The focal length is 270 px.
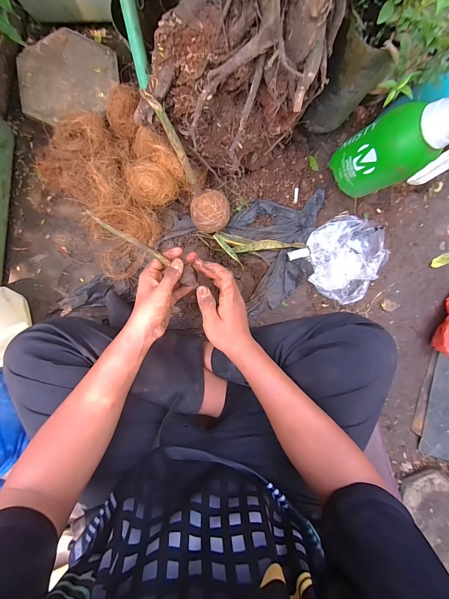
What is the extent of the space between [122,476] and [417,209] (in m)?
0.874

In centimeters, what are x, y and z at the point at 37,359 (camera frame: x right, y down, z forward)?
(-25.8, 8.3, 37.3)

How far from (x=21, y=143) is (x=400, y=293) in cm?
96.2

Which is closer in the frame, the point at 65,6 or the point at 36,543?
the point at 36,543

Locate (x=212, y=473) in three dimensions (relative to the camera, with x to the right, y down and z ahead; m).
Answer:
(-0.016, 0.227, 0.353)

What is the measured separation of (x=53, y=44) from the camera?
1.839 ft

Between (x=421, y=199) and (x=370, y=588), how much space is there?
2.620 ft

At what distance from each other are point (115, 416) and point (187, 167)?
0.427 metres

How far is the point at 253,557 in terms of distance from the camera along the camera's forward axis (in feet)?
0.786

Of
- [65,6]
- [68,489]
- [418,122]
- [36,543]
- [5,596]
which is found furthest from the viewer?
[65,6]

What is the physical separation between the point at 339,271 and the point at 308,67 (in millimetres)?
404

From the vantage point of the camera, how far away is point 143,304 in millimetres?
401

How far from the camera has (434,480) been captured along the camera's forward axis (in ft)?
2.091

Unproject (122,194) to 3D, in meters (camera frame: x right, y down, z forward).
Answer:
(-0.198, -0.203, 0.525)

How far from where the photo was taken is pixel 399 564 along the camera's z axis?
23.9 cm

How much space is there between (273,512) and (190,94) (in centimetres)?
59.6

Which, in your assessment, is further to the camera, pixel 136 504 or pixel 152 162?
pixel 152 162

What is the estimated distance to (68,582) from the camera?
0.758 feet

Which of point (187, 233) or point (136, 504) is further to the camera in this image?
point (187, 233)

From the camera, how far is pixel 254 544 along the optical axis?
0.817 ft

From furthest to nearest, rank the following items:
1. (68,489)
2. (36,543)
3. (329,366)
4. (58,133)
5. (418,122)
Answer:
1. (58,133)
2. (418,122)
3. (329,366)
4. (68,489)
5. (36,543)

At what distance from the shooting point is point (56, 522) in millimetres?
301

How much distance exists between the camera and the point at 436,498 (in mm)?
633
